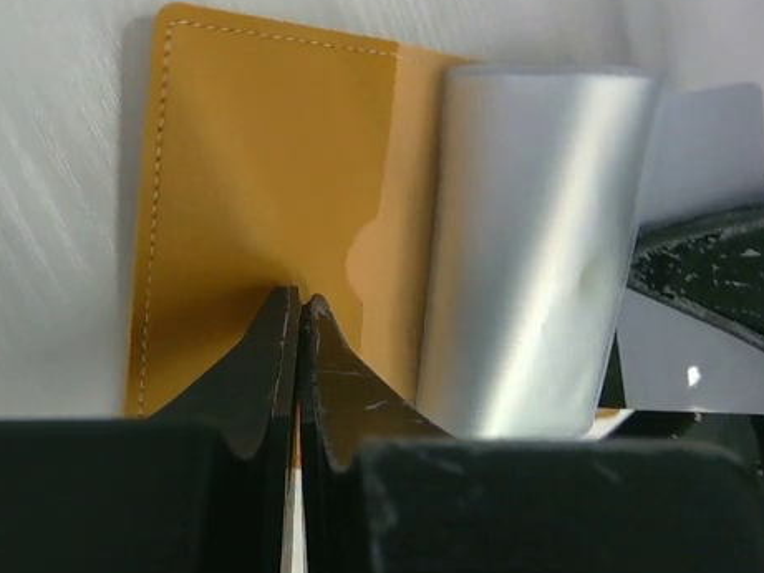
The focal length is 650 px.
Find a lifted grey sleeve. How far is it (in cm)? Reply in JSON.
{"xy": [532, 242], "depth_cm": 14.9}
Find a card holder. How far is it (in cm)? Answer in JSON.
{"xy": [251, 176], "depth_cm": 14.1}
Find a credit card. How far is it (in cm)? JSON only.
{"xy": [710, 151], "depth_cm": 14.8}
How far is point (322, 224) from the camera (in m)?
0.151
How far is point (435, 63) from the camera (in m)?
0.161
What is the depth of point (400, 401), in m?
0.085
